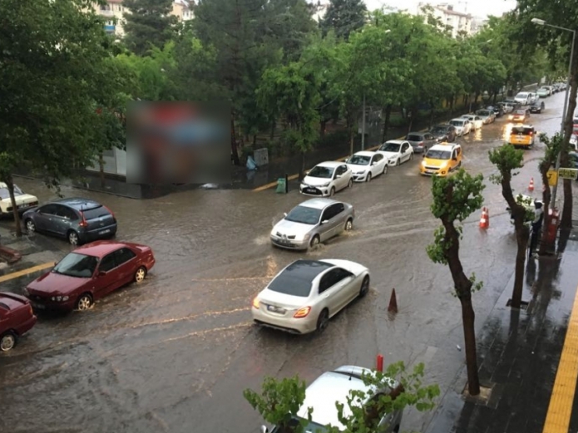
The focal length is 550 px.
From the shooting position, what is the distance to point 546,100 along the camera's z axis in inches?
3109

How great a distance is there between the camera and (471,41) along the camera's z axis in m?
51.6

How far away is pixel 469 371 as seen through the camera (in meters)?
9.81

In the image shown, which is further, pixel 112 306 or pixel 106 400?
pixel 112 306

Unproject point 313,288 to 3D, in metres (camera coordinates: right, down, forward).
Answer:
(0.55, 1.63, 12.44)

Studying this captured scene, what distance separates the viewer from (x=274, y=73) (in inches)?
1083

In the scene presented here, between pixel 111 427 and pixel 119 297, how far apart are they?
19.3 feet

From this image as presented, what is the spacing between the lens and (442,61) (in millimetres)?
38916

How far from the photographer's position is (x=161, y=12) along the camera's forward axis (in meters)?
54.1

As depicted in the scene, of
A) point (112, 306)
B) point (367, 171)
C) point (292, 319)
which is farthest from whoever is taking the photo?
point (367, 171)

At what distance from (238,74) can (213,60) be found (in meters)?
1.49

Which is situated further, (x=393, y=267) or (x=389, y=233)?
(x=389, y=233)

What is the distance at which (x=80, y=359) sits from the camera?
455 inches

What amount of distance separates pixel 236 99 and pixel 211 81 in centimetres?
161

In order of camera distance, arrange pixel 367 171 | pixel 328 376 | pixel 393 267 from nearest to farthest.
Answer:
pixel 328 376 < pixel 393 267 < pixel 367 171

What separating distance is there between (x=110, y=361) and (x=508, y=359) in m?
8.17

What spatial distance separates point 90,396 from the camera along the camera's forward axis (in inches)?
404

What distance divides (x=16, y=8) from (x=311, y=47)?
22583 millimetres

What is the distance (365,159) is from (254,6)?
33.6 ft

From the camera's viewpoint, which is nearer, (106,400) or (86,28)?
(106,400)

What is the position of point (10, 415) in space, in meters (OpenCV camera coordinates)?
(-4.91, 3.50, 9.68)

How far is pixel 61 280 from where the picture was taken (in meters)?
14.0

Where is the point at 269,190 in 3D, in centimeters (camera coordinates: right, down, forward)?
(-94, -126, 2716)
